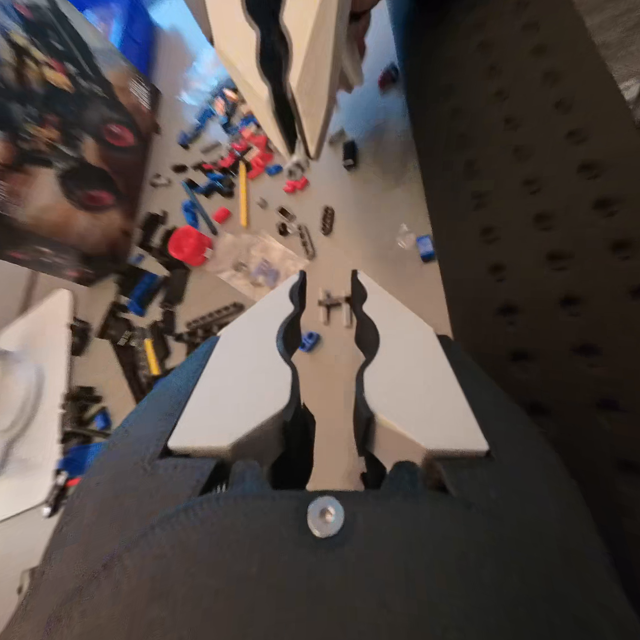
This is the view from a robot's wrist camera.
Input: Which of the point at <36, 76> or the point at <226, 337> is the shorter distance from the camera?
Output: The point at <226, 337> is nearer the lens.
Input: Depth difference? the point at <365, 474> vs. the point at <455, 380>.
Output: The point at <365, 474> is farther by 9.0 centimeters.
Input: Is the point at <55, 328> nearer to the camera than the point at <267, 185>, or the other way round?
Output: The point at <267, 185>, it seems.
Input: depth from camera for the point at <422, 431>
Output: Around 6.7 centimeters.
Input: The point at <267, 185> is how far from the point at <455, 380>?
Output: ~24.0 centimeters
